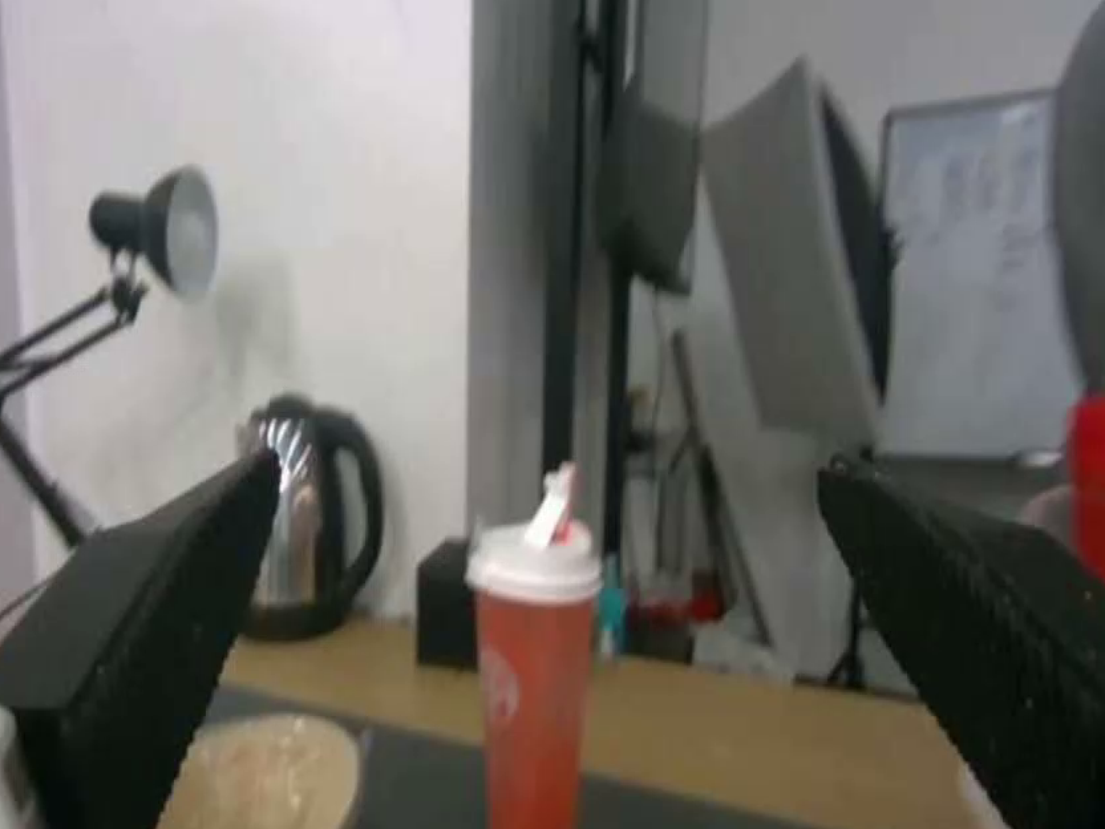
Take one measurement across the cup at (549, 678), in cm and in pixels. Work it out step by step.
True span ≈ 7.0 cm
Endpoints: (480, 684), (589, 675)
Apparent span = sqrt((589 - 480)^2 + (684 - 675)^2) = 109 px
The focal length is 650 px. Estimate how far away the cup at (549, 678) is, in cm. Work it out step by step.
Distance = focal length * true span / apparent span = 650 * 7.0 / 109 = 41.7 cm
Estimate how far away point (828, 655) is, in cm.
292.2
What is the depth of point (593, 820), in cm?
52.5
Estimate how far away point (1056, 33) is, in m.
2.29
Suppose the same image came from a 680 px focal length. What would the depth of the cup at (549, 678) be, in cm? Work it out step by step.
Distance = focal length * true span / apparent span = 680 * 7.0 / 109 = 43.7 cm
